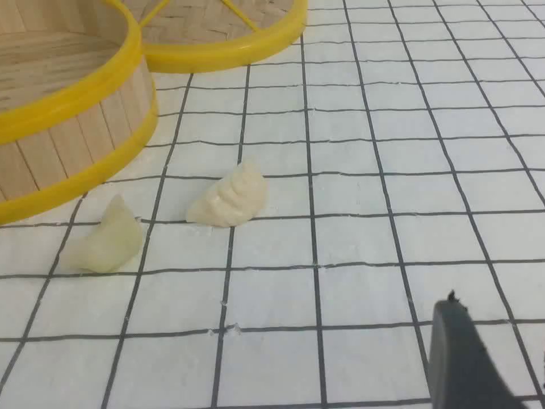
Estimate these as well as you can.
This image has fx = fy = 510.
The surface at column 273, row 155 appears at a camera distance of 35.2 cm.
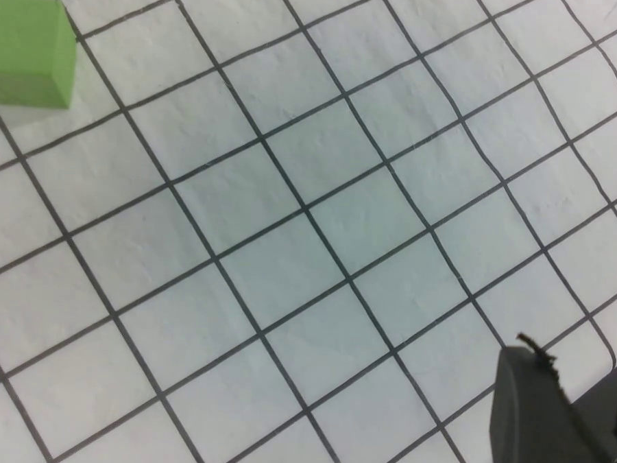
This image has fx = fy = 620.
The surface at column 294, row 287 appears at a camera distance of 29.2 cm.
